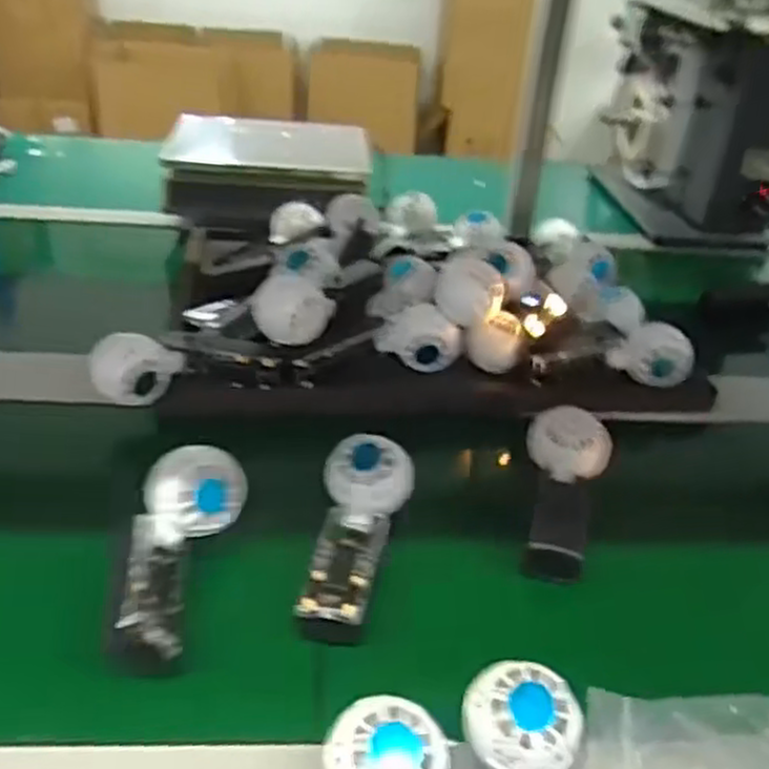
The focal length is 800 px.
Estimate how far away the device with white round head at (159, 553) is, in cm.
54.8
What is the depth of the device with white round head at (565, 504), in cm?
66.3
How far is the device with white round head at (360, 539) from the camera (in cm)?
59.1
